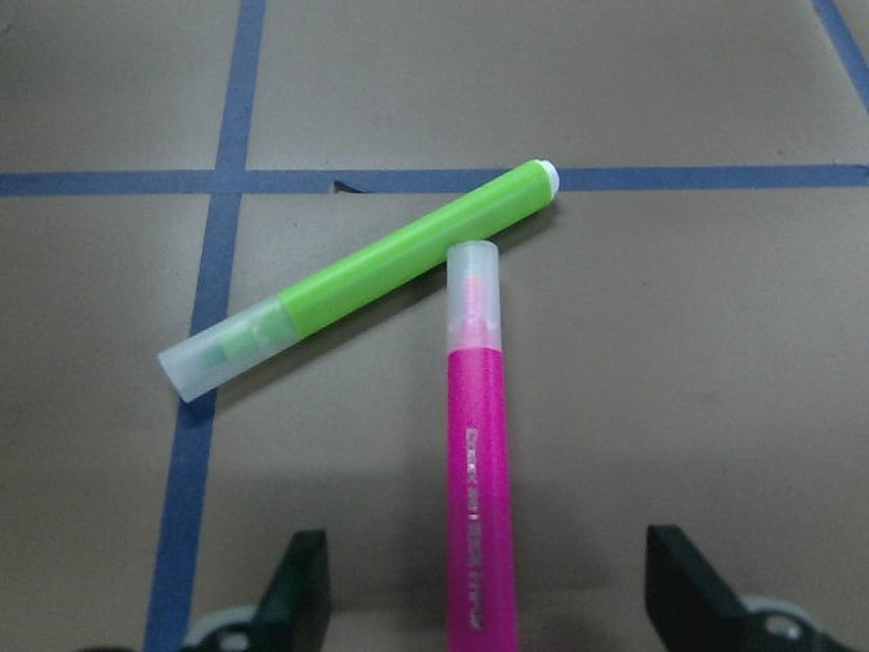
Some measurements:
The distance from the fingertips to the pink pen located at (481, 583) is 1.6 cm.
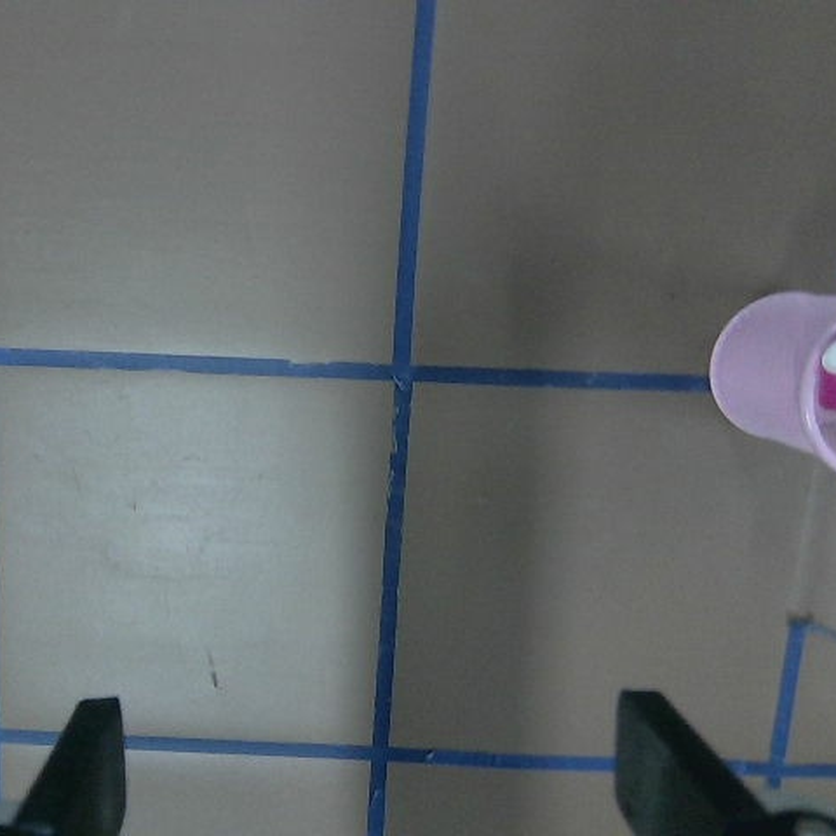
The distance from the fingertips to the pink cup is 32.5 cm.
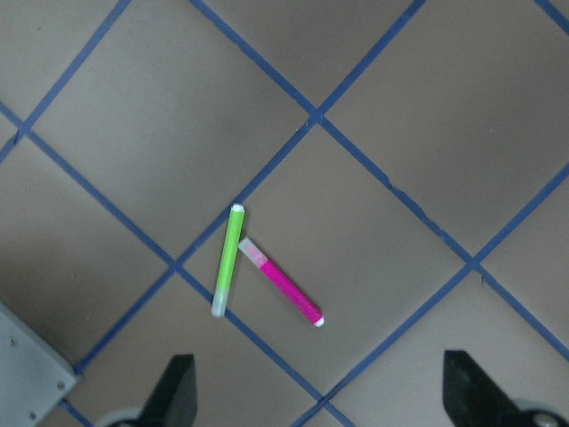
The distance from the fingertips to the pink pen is 31.1 cm.
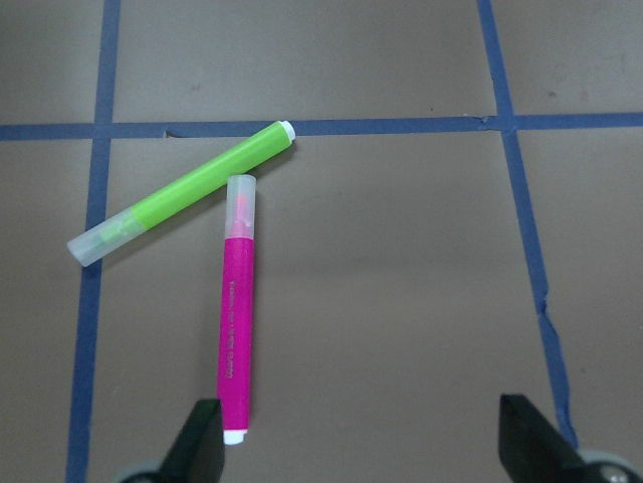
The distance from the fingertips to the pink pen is 8.7 cm.
